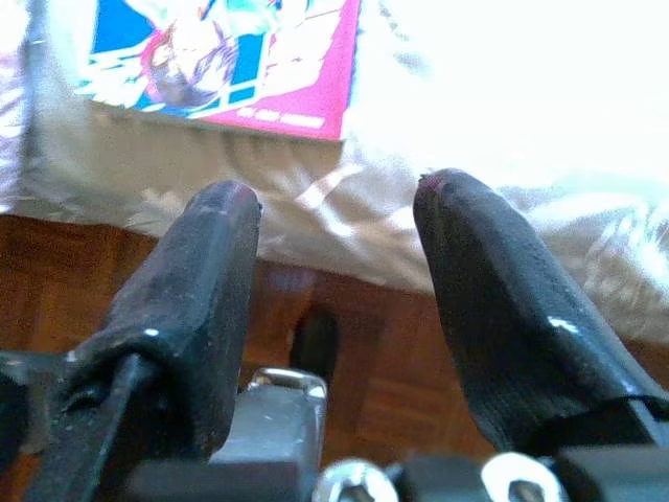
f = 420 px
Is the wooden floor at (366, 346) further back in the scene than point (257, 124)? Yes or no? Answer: yes
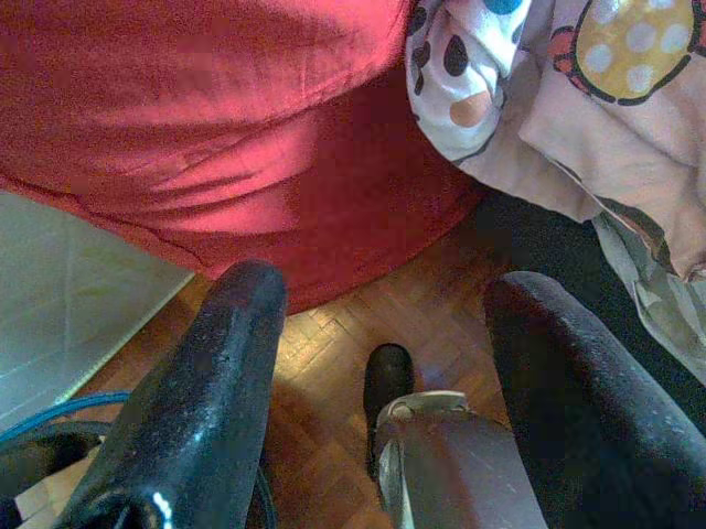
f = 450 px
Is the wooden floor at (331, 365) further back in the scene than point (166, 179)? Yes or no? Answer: yes
